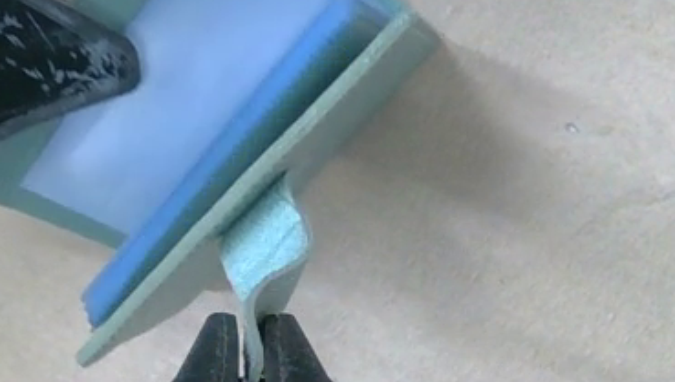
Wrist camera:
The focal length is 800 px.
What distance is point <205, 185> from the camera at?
167 mm

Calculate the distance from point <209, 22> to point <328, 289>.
84 mm

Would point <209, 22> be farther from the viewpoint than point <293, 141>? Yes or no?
Yes

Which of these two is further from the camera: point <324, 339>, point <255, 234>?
Point <324, 339>

